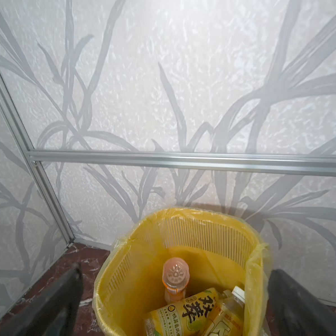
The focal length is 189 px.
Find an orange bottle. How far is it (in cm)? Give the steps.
Location: (175, 276)
Opposite edges: (162, 281), (189, 278)
Size in the image = √((189 − 162)² + (281 − 278)²) = 27 px
Actual size ≈ 5.7 cm
Distance from the camera = focal length × actual size ÷ size in the image = 189 × 5.7 ÷ 27 = 39.9 cm
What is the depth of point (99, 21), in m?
0.423
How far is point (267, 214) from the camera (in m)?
0.482
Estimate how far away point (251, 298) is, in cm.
27.3
